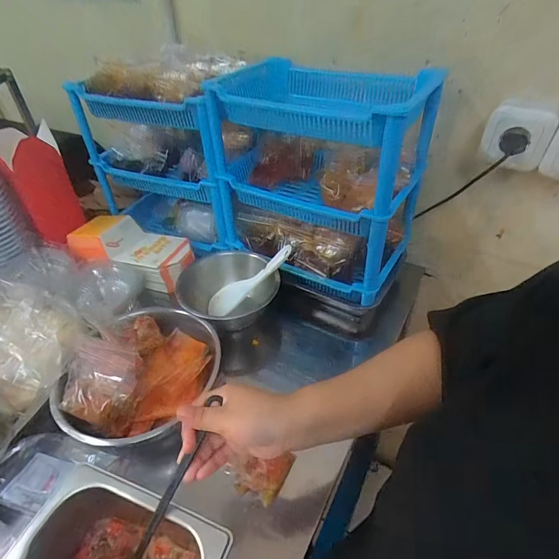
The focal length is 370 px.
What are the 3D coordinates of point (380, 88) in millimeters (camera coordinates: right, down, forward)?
(151, -288, 559)

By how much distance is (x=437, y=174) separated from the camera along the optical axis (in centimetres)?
61.1

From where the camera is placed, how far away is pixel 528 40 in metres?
0.436

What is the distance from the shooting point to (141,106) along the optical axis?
587 mm

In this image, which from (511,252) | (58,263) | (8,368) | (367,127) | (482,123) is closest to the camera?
(367,127)

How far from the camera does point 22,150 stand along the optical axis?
2.087 feet

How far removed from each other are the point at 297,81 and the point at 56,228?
0.523 metres

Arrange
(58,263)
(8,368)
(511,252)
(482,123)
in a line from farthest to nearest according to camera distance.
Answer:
(58,263) → (511,252) → (482,123) → (8,368)

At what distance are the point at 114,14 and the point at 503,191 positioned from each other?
79.9cm

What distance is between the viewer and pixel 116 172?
0.704m

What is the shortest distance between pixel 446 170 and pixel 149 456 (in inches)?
24.24

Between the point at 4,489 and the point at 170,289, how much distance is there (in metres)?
0.369

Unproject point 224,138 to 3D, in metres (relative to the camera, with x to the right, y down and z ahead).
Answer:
(-0.107, -0.275, 0.723)

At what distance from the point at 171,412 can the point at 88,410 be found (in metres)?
0.101

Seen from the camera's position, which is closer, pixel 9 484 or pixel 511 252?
pixel 9 484

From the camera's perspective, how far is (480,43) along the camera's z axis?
0.465m

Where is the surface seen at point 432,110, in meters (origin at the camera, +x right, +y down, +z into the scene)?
(0.219, -0.241, 0.529)

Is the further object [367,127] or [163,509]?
[367,127]

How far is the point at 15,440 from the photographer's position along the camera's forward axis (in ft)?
1.554

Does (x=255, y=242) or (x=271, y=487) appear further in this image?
(x=255, y=242)

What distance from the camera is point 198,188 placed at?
2.175 ft

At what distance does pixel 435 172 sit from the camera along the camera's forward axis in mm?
610

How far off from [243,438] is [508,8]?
550mm
